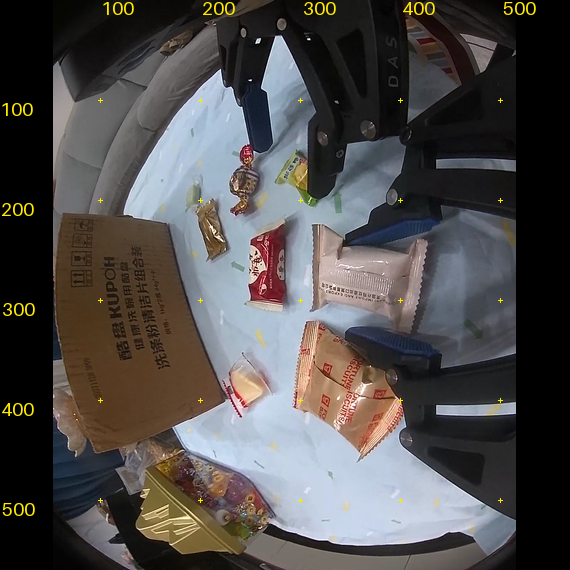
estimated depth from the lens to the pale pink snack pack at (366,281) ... 3.8 in
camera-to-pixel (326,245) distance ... 4.3 in
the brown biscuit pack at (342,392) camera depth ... 3.9 in
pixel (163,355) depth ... 6.7 in
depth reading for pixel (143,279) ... 7.3 in
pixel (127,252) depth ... 7.1 in
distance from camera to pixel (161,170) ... 10.6 in
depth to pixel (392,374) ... 2.9 in
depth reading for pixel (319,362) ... 4.8 in
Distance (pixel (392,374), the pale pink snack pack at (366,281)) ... 1.7 in
